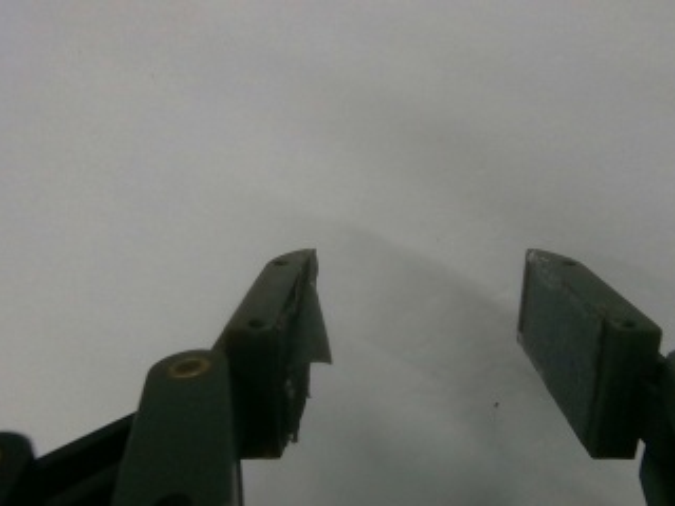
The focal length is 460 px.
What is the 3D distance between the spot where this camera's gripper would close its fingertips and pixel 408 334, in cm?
2.6

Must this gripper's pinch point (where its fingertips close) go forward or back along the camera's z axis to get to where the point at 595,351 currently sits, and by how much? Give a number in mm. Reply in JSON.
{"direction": "back", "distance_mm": 44}

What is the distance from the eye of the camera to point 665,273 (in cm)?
12.3

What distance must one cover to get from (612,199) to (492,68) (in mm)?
57

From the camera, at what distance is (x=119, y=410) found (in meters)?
0.142

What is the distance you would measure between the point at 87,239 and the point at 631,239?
17.0cm

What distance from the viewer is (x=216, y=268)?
14.7cm

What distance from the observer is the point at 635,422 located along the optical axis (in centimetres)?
6.6

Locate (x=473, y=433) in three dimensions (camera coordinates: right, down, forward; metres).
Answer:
(0.037, 0.049, 0.121)

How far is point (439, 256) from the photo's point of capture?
0.135 meters

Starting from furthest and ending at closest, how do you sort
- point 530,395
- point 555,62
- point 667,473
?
point 555,62, point 530,395, point 667,473

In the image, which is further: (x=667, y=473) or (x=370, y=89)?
(x=370, y=89)

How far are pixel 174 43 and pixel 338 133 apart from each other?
0.073m

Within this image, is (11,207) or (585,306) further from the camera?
(11,207)

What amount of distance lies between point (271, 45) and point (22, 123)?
9.4cm

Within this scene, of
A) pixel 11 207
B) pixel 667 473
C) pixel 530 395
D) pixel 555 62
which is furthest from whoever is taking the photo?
pixel 11 207

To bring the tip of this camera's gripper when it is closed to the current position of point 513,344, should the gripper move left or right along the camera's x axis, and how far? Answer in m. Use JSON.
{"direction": "right", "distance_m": 0.031}

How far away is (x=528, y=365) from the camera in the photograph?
0.123 m

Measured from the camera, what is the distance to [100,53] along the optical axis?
17.5 centimetres

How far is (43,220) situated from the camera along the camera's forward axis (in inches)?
6.39

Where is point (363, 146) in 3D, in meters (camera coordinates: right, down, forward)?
(0.009, -0.034, 0.148)

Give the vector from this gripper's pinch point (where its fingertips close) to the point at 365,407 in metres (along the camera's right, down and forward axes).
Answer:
(-0.010, 0.037, 0.017)

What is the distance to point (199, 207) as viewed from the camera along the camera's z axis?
0.153 metres

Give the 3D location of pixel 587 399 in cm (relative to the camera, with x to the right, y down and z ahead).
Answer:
(4.0, 2.3, 7.0)

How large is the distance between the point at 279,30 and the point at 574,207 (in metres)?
0.117

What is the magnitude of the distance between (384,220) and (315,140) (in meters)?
0.036

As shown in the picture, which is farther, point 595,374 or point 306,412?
point 306,412
